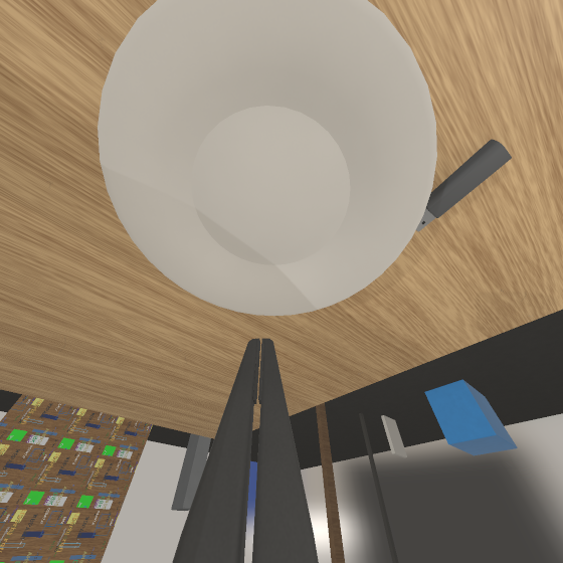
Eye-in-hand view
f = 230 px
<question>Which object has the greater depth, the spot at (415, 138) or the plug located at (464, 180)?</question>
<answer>The plug located at (464, 180) is farther.</answer>
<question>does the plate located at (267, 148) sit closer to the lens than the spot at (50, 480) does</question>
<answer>Yes.</answer>
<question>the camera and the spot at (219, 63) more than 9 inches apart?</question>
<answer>No.</answer>
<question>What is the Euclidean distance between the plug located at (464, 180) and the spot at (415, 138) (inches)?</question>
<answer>My estimate is 1.8 inches.</answer>
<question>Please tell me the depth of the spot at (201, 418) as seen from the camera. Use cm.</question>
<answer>Estimated at 38.5 centimetres.</answer>
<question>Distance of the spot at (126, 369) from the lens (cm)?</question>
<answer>Estimated at 27.6 centimetres.</answer>
